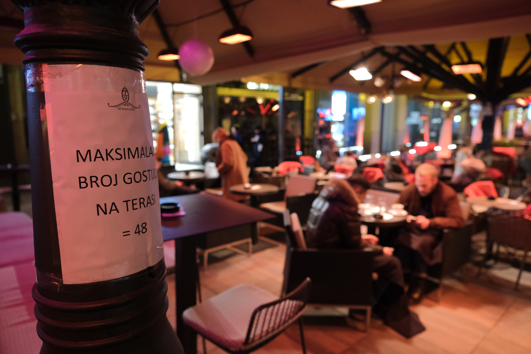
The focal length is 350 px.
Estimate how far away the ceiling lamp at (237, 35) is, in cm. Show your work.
Edges: (219, 40), (251, 32)
Physical size ≈ 37.7 cm
Size in pixels = √((251 - 219)² + (40 - 32)²) = 33 px
Depth = focal length × physical size / size in pixels = 350 × 37.7 / 33 = 399.8 cm
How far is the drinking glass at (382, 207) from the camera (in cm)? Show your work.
Edges: (379, 196), (382, 215)
Physical size ≈ 17.7 cm
Size in pixels = √((382 - 379)² + (215 - 196)²) = 19 px
Depth = focal length × physical size / size in pixels = 350 × 17.7 / 19 = 326.1 cm
